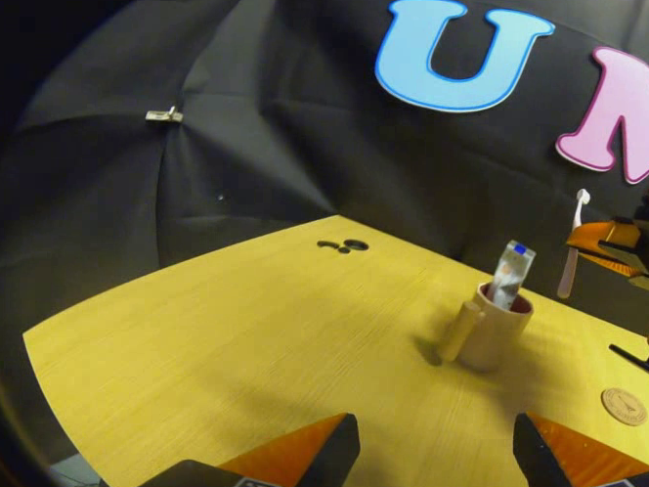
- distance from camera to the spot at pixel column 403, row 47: 512mm
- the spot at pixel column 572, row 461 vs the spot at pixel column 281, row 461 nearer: the spot at pixel column 572, row 461
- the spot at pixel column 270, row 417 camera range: 232mm
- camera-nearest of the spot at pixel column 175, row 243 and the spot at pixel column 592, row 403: the spot at pixel column 592, row 403
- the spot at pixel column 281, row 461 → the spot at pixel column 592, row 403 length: 400mm
